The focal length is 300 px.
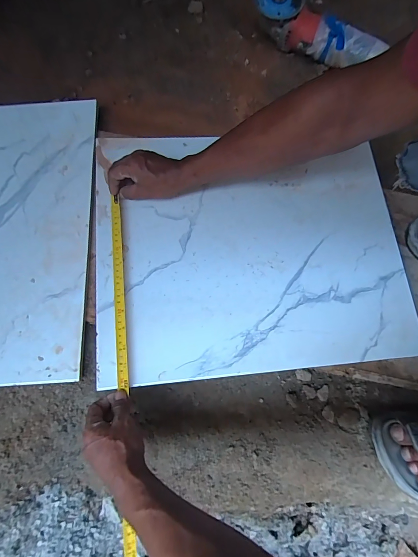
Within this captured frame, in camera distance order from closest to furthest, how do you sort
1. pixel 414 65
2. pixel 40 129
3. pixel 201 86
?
pixel 414 65, pixel 40 129, pixel 201 86

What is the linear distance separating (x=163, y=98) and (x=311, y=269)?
44.7 cm

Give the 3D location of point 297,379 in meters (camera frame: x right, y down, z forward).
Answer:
(0.137, 0.156, 0.473)

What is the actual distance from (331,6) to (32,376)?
3.192 feet

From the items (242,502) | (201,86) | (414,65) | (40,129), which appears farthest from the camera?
(201,86)

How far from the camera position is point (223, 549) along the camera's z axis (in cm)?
24.4

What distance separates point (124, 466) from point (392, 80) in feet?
1.481

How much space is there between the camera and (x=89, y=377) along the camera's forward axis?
1.589 ft

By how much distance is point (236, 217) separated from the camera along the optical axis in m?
0.508

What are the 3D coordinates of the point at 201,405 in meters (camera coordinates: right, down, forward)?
(-0.011, 0.193, 0.470)

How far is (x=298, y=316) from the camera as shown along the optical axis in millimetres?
471

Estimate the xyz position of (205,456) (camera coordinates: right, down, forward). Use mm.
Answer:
(-6, 261, 456)

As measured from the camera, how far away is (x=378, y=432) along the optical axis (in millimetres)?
436

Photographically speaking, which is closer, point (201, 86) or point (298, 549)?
point (298, 549)

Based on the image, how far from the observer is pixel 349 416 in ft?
1.527

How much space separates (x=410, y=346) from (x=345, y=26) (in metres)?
0.599

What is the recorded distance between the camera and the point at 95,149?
0.532 meters

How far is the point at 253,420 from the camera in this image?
459mm

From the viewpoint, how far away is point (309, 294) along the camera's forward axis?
0.478m

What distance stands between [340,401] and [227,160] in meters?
0.395

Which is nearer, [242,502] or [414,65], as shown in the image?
[414,65]

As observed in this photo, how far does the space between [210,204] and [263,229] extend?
101 millimetres
